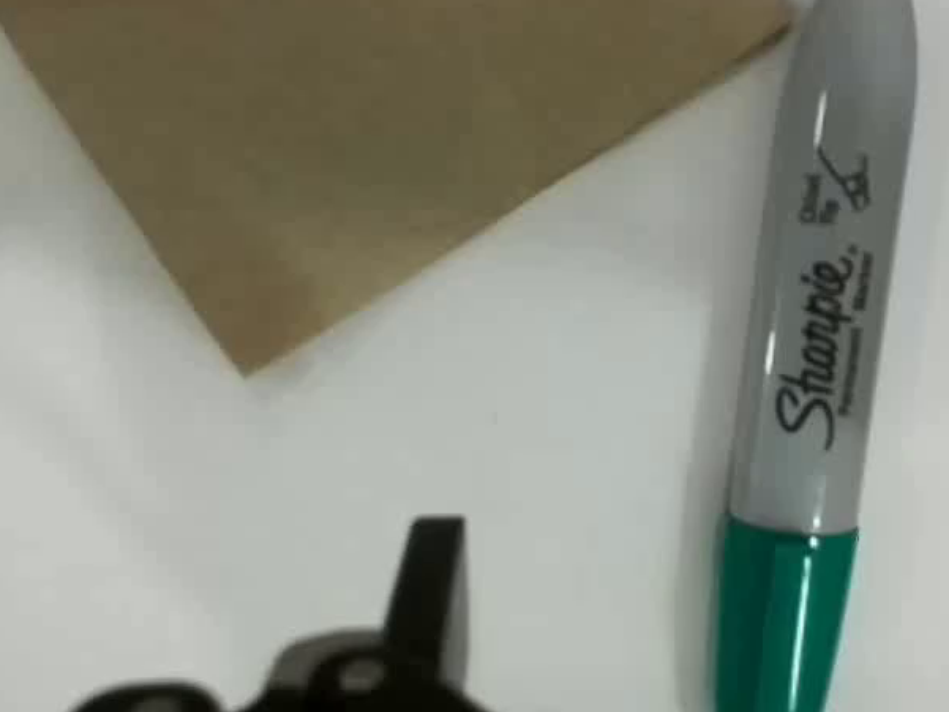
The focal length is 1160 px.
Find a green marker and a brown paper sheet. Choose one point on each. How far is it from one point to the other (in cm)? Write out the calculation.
Green marker: pixel (845, 103), depth: about 18.0 cm
Brown paper sheet: pixel (340, 40), depth: about 18.6 cm
Gap in the image plane: about 8.0 cm
Depth gap = 18.6 - 18.0 = 0.6 cm
Distance = sqrt(gap in the image plane^2 + depth gap^2) = sqrt(8.0^2 + 0.6^2) = 8.0 cm
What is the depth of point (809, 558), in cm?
19.9
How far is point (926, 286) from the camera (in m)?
0.198
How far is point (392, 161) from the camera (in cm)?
19.1
